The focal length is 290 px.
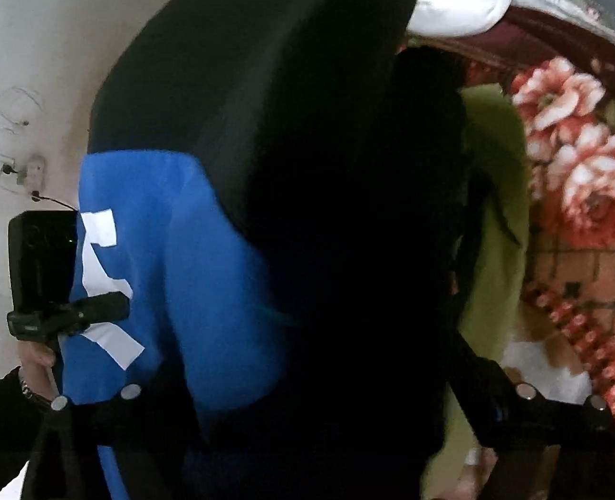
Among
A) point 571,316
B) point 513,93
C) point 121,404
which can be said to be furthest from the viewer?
point 513,93

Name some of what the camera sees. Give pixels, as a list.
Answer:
- lime-green cloth (497,230)
- garment (179,278)
- white wall (22,64)

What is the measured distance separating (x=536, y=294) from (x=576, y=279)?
0.04 meters

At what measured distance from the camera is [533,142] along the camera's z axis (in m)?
0.18

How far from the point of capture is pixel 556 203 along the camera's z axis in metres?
0.17

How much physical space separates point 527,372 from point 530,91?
0.25m

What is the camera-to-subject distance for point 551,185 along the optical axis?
0.17 meters

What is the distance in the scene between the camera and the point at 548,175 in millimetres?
172

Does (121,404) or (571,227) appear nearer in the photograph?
(121,404)

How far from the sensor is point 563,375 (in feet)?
0.45

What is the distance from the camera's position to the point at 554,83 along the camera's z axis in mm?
154

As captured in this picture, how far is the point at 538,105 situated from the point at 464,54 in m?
0.11

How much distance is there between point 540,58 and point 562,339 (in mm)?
255

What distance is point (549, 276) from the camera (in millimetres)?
165

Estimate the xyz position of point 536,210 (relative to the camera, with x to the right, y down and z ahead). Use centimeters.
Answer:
(18.6, -3.3, 18.2)

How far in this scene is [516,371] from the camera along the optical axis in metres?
0.17

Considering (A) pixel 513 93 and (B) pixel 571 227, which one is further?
(A) pixel 513 93

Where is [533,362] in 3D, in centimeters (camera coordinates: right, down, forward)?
(17.1, 8.7, 16.0)
